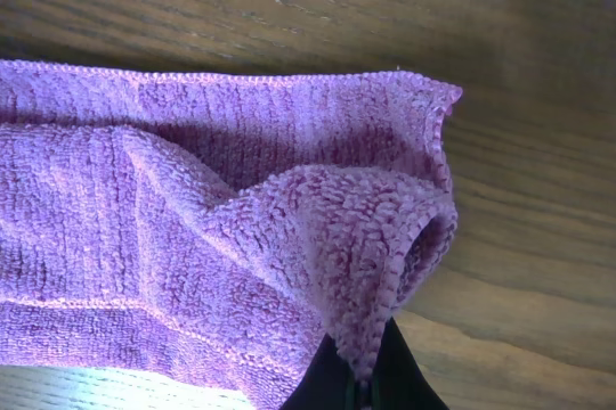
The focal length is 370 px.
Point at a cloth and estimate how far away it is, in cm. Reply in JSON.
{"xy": [227, 214], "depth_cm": 13.1}
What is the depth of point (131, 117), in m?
0.15
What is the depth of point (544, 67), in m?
0.16
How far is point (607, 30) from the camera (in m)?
0.16
